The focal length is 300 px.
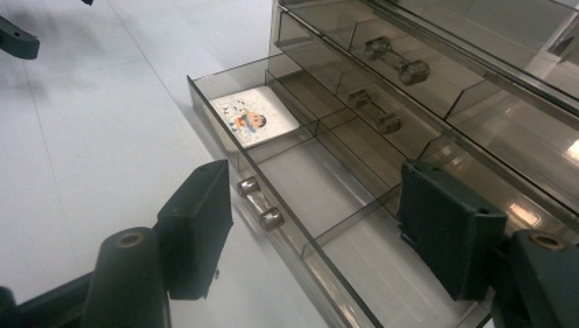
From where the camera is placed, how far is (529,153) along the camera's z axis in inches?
4.83

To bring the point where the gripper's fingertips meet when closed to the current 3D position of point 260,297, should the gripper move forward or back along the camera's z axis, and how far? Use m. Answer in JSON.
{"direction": "forward", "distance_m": 0.039}

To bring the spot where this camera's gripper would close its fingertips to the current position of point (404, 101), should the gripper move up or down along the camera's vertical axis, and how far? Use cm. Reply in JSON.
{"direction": "up", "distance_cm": 4.0}

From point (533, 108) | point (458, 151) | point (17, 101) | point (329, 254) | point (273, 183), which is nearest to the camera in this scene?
point (533, 108)

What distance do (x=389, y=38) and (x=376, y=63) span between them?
15 millimetres

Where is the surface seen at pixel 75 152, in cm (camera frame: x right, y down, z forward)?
(-14.3, -0.7, 19.8)

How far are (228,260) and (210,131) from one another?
0.334ft

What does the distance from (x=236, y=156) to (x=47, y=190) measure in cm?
11.5

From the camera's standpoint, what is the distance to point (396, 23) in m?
0.147

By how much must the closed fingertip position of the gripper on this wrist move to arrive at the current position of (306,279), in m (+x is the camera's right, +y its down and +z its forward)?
(0.001, 0.056, 0.048)

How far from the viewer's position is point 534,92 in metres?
0.112

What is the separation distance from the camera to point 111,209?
17.4 cm

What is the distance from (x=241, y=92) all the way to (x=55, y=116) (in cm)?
14.0

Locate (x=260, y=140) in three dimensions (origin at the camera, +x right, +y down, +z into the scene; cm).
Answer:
(-2.2, -1.7, 22.3)

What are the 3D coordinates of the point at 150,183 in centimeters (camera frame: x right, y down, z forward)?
(-8.8, 1.3, 18.8)

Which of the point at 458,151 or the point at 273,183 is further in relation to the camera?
the point at 273,183

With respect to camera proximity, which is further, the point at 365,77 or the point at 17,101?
the point at 17,101

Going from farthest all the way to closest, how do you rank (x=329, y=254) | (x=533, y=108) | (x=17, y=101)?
(x=17, y=101), (x=329, y=254), (x=533, y=108)

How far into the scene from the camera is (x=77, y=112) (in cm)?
22.2

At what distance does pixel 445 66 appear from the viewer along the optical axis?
0.446 ft

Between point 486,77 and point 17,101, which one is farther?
point 17,101

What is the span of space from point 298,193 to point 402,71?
3.76 inches

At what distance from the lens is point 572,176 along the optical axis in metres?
0.114

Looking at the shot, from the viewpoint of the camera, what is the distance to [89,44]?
0.917 ft

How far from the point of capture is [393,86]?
163 millimetres

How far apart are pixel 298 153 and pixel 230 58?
137 mm

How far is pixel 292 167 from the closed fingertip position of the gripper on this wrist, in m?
0.098
